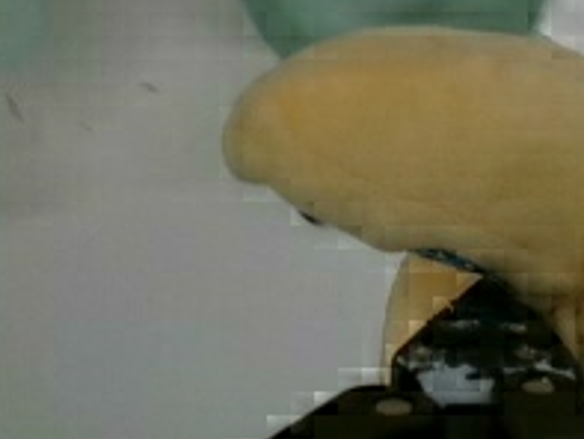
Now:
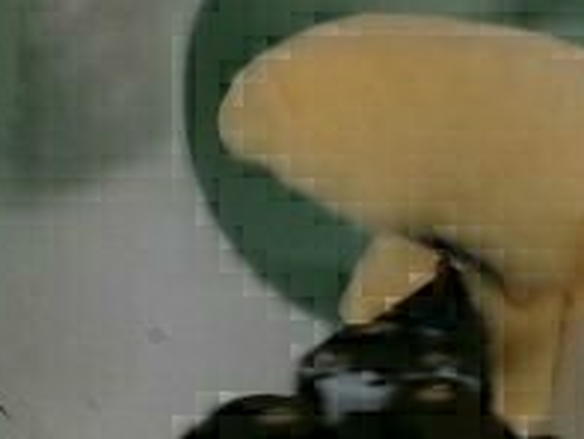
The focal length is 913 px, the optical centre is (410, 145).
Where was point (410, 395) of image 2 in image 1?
on the gripper
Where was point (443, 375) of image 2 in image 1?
on the gripper
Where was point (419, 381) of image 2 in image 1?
on the gripper
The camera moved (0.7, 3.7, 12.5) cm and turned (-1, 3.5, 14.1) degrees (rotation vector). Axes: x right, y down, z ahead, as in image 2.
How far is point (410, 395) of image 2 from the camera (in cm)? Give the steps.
Match in image 1: it moves with the camera, so can't triangulate
Estimated depth ~ 11.0 cm
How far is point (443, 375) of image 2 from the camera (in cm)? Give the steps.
Match in image 1: it moves with the camera, so can't triangulate
Estimated depth ~ 11.6 cm
